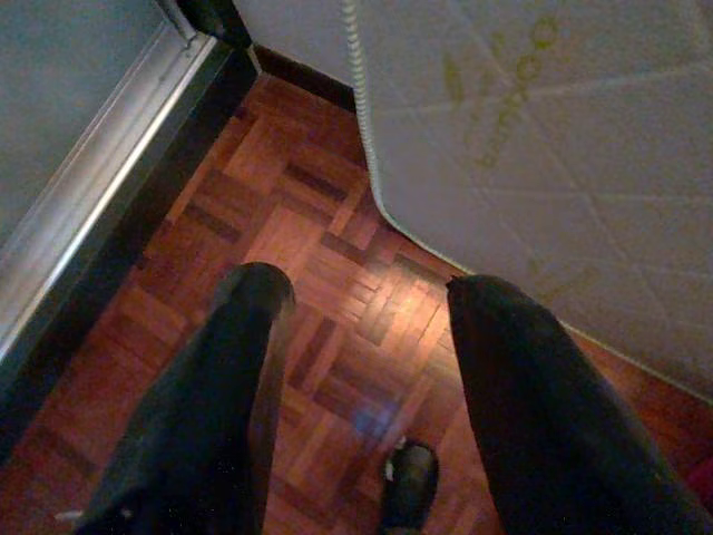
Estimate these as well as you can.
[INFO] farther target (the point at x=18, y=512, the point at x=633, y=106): point at x=18, y=512
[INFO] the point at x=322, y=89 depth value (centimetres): 77
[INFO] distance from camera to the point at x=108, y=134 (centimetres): 69
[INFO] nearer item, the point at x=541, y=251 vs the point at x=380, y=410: point at x=541, y=251
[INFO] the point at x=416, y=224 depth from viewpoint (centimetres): 63
